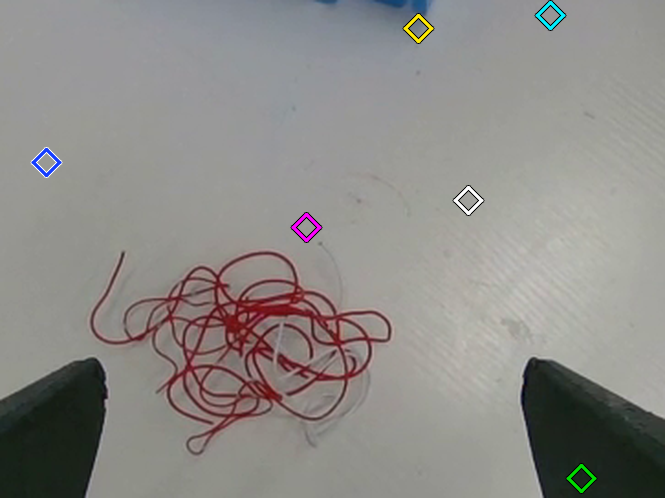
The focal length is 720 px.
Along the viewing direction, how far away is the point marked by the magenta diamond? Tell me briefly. The point marked by the magenta diamond sits about 42.2cm away.
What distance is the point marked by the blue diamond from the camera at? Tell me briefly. I'd say 44.6cm.
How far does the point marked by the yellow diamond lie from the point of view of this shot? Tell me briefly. Depth: 44.1cm.
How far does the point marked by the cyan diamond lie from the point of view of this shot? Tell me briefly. It's 43.5cm away.
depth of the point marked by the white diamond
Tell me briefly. Approximately 41.7cm.
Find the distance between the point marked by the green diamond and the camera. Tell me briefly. 11.5cm or so.
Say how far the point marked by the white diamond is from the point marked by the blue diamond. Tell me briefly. About 25.8cm apart.
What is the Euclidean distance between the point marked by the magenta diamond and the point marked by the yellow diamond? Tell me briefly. It's about 13.9cm.
